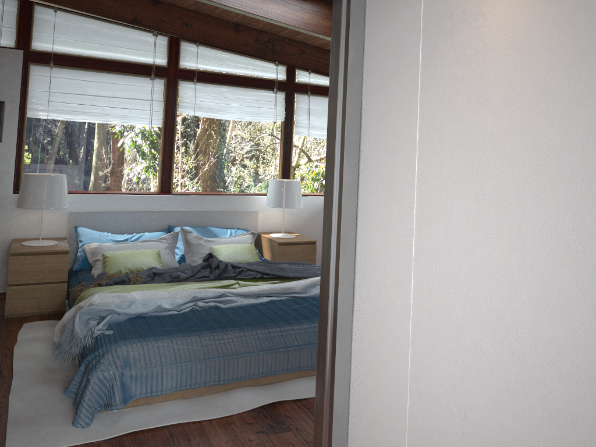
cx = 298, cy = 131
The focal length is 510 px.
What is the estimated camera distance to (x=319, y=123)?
19.8 feet

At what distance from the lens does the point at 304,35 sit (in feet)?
18.8

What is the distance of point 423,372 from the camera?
109 centimetres

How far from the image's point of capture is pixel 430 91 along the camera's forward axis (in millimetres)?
1125

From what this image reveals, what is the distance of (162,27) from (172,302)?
300 cm

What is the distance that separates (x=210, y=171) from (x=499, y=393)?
473 cm

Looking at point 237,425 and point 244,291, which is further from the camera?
point 244,291

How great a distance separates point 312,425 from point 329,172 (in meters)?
1.82

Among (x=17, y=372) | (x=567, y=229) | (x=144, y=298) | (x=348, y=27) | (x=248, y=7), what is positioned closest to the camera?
(x=567, y=229)

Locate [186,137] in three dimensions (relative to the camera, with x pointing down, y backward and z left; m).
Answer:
(0.07, -5.35, 1.17)

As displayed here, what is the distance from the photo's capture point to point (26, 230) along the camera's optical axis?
14.9ft

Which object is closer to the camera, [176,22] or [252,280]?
[252,280]

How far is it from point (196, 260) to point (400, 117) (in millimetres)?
3709

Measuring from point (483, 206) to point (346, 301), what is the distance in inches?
20.3

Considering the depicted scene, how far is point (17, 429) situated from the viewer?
237 centimetres

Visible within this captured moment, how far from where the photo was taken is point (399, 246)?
3.88 ft

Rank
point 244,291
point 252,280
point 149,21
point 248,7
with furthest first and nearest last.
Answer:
1. point 149,21
2. point 248,7
3. point 252,280
4. point 244,291

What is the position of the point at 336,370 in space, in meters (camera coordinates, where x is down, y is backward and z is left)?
(0.61, -1.30, -0.10)

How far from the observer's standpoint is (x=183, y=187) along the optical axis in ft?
17.4

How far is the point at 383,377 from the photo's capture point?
3.95 feet

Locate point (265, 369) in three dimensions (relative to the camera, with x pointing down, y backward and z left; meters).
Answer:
(1.38, -2.95, 0.19)

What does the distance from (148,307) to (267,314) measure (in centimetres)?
77

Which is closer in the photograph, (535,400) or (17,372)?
(535,400)
